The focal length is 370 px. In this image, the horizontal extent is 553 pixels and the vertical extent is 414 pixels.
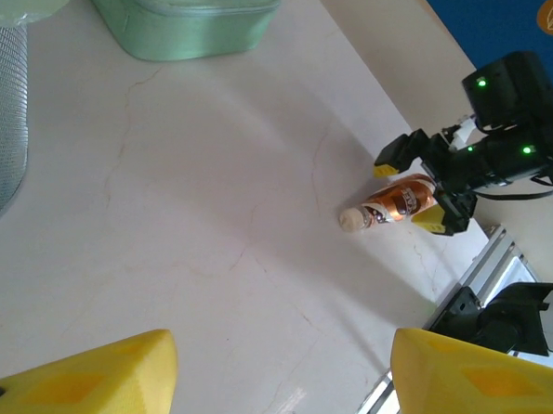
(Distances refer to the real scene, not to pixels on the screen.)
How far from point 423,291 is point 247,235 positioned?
0.950 feet

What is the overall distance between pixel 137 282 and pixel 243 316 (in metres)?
0.117

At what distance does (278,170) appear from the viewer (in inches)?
19.69

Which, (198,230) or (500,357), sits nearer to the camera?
(500,357)

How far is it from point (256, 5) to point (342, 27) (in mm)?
348

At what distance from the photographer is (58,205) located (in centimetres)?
35.1

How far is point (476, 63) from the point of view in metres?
0.647

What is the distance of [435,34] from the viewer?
675mm

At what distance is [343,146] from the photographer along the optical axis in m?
0.586

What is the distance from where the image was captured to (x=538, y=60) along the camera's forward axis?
14.78 inches

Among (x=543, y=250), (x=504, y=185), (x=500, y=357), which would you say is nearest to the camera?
(x=500, y=357)

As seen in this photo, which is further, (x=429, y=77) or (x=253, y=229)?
(x=429, y=77)

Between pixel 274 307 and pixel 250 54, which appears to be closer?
pixel 274 307

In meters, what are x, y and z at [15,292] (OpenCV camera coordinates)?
(-0.222, 0.073, 0.307)

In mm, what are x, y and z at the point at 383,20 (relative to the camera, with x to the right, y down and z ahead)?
(214, -373, 730)

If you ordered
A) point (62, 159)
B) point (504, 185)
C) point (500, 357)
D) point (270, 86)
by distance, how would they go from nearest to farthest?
point (500, 357), point (62, 159), point (504, 185), point (270, 86)

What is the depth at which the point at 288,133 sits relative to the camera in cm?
53.9

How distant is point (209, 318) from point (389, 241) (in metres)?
0.302

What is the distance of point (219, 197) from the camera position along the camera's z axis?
44.0cm

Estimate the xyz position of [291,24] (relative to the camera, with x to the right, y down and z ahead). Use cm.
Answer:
(2.7, -32.4, 65.1)

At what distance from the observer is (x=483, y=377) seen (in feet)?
0.229

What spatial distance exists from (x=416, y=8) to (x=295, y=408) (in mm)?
698

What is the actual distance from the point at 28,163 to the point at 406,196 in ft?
1.503
